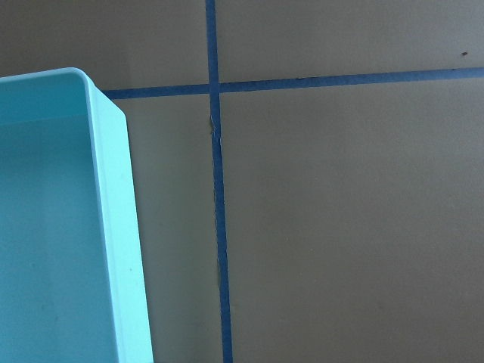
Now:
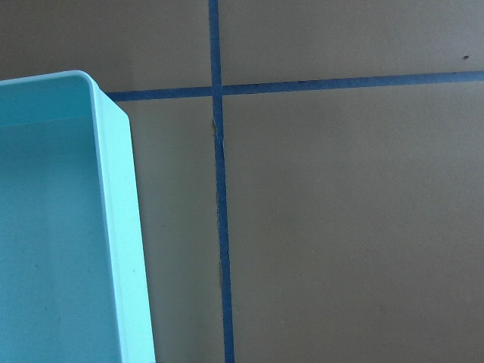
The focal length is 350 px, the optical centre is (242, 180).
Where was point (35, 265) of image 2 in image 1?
[32, 265]
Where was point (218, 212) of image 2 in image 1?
[215, 210]
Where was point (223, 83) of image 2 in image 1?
[220, 81]
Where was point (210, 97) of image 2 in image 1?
[207, 95]
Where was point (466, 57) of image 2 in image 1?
[465, 53]
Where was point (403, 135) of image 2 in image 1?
[402, 133]
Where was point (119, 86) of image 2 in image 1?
[115, 84]
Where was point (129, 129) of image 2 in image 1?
[126, 128]
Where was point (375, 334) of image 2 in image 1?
[373, 332]
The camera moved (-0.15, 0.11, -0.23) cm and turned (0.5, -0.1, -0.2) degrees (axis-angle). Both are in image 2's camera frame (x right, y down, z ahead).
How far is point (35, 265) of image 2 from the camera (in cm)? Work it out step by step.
Same point in image 1: (32, 265)
Lens distortion: small
Corrected for the turn = (32, 265) rotated by (-0.5, 0.1, 0.2) degrees = (32, 267)
Disparity in x = 32 - 35 = -3 px, too small to triangulate
Depth ≈ 36.4 cm
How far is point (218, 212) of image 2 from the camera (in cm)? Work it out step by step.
Same point in image 1: (215, 210)
Lens distortion: small
Corrected for the turn = (215, 210) rotated by (-0.5, 0.1, 0.2) degrees = (215, 213)
Disparity in x = 215 - 218 = -3 px, too small to triangulate
Depth ≈ 36.6 cm
